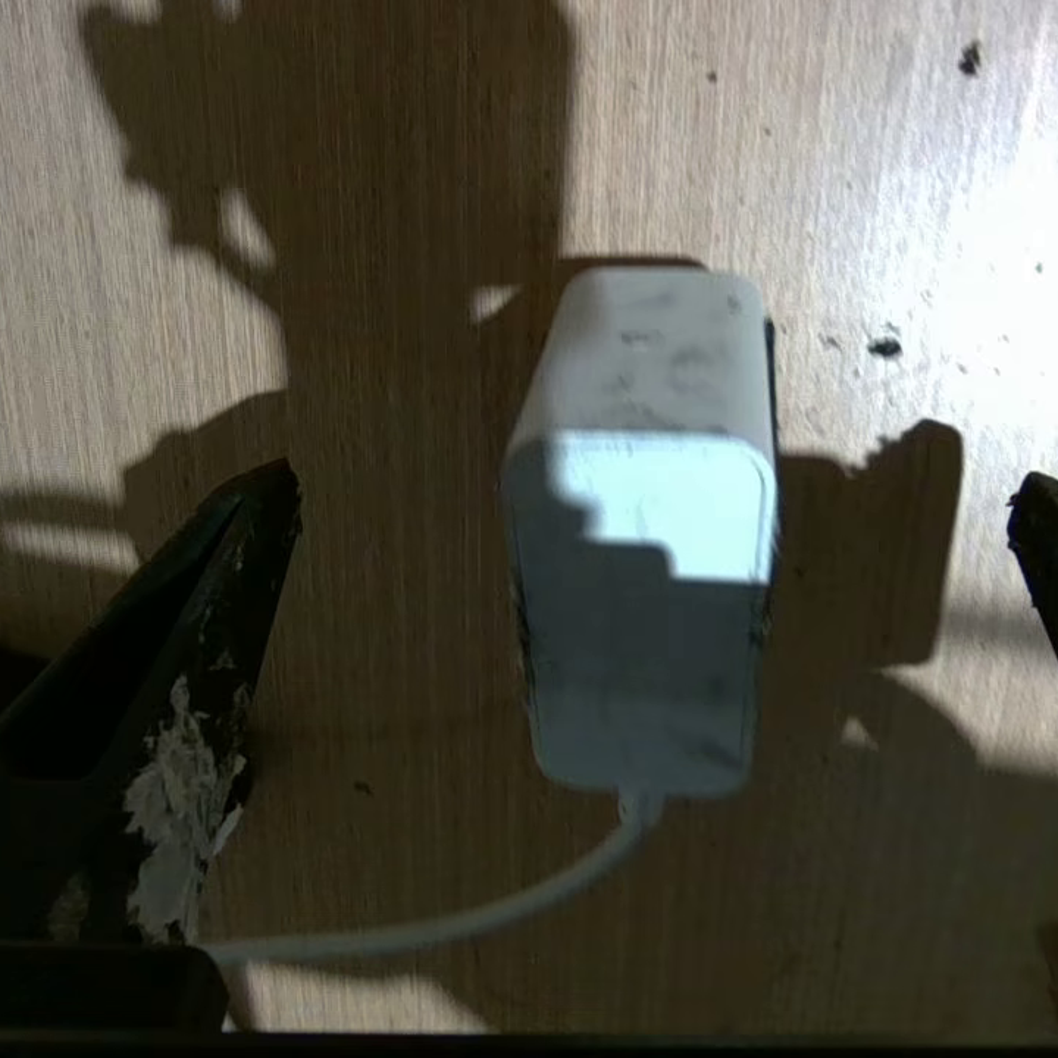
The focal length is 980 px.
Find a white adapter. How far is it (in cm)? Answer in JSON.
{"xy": [642, 443], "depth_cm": 10.8}
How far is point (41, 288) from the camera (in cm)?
17.1
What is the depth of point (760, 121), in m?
0.144
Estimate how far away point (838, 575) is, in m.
0.165
